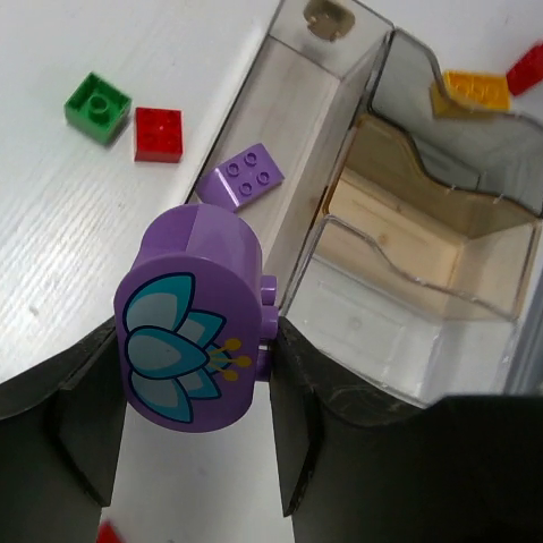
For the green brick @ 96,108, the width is 1.4 in.
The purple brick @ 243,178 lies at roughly 12.2 in from the camera.
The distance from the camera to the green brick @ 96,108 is 11.7 in.
